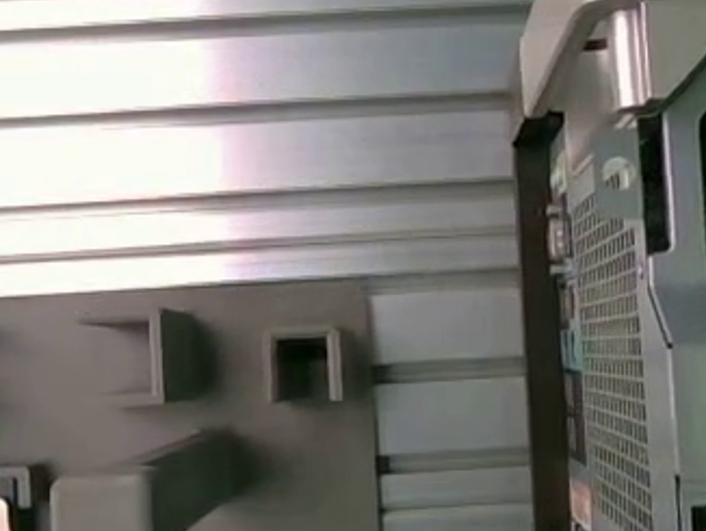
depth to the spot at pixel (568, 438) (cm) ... 34.6
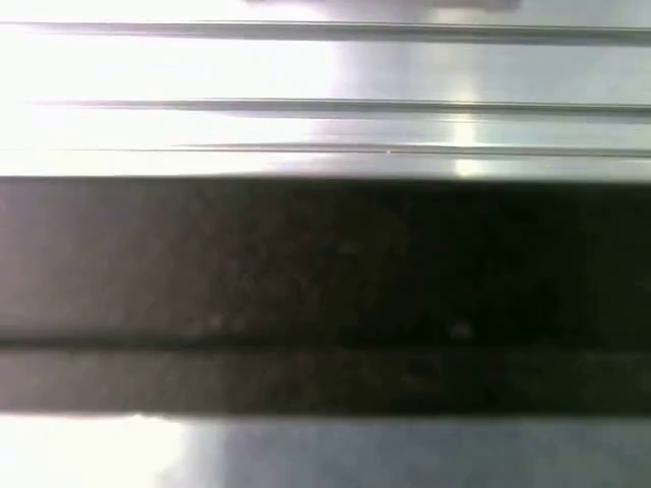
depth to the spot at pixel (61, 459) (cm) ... 16.3
